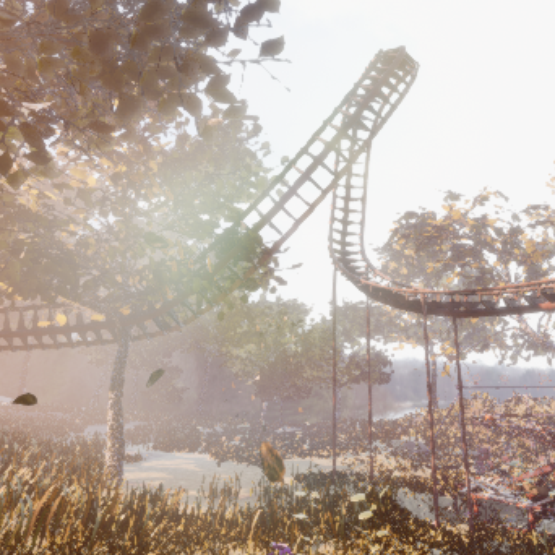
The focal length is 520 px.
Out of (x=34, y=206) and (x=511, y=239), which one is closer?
(x=34, y=206)

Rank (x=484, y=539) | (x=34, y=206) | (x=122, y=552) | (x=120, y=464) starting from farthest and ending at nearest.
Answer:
(x=120, y=464) → (x=484, y=539) → (x=34, y=206) → (x=122, y=552)

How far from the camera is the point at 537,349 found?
67.3 m

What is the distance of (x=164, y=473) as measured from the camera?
1314 inches

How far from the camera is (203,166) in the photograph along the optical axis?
2958 cm

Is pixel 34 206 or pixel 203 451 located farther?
pixel 203 451

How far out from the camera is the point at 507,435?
5515 centimetres

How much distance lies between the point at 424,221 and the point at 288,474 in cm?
3096

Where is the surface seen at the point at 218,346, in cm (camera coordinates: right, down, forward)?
(-821, 906, 7911)

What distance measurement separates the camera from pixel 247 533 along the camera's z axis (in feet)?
61.5

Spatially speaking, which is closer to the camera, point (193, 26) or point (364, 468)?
point (193, 26)

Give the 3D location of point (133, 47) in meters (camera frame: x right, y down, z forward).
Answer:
(-1.89, -3.05, 6.59)

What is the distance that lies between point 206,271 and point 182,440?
3037 centimetres

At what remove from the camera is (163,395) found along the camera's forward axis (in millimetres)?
84983

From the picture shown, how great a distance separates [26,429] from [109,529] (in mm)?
39282

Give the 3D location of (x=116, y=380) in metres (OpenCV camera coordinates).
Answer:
(-7.35, 4.42, 26.13)

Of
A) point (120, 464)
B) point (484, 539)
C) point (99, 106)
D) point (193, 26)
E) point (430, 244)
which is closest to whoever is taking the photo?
point (193, 26)

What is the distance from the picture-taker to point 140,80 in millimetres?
7417

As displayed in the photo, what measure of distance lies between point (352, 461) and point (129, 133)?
110 ft

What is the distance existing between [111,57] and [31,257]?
14.9 m

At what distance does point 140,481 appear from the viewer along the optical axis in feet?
99.2

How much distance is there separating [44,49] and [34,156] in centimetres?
236

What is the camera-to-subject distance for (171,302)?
2467cm
